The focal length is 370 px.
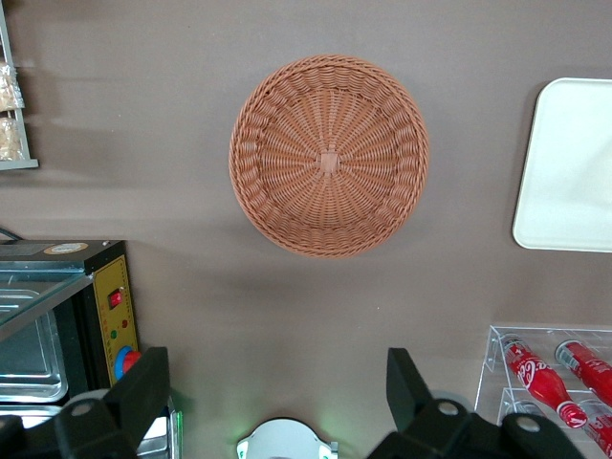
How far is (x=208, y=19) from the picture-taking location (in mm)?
548

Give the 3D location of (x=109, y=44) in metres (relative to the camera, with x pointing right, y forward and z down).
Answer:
(-0.303, 0.561, -0.290)

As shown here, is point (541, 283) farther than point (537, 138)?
Yes

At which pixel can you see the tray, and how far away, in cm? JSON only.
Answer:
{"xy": [574, 163], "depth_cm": 58.4}

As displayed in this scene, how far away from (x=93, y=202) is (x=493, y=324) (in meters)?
0.731

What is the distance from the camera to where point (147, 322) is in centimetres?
68.0

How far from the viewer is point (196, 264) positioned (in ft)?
2.127

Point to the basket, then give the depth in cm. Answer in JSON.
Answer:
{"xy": [328, 155], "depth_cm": 58.7}

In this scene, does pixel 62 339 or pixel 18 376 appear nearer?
pixel 62 339

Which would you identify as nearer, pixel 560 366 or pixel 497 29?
pixel 497 29

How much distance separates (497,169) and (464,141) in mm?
73

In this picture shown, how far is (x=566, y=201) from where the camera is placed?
1.967ft

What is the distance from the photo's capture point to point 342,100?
0.565 metres

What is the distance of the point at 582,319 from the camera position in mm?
655

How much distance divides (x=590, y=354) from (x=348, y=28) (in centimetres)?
66.4

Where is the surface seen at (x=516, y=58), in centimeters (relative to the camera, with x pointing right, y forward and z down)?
(31.1, 55.1, -26.3)

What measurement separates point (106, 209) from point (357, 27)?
1.638ft

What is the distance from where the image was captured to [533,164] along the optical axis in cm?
58.7

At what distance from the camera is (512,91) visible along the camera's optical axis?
56.3cm
